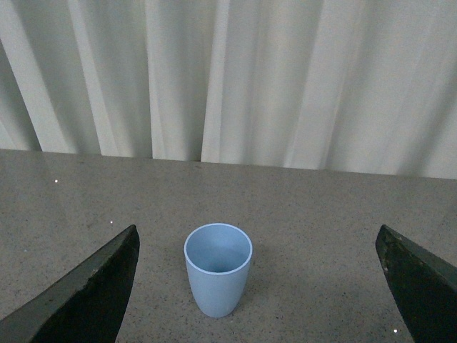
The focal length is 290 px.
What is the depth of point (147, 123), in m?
0.691
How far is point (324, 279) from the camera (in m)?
0.411
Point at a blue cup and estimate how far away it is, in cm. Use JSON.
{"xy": [218, 249], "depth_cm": 37.8}
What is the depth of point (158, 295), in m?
0.384
